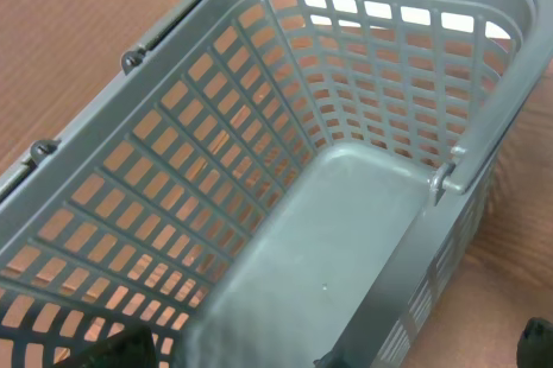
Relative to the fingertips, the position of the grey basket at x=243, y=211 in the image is higher.
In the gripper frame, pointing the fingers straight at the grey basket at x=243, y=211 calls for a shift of 0.11 m left and 0.14 m down.
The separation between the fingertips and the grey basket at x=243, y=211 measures 0.38 m.
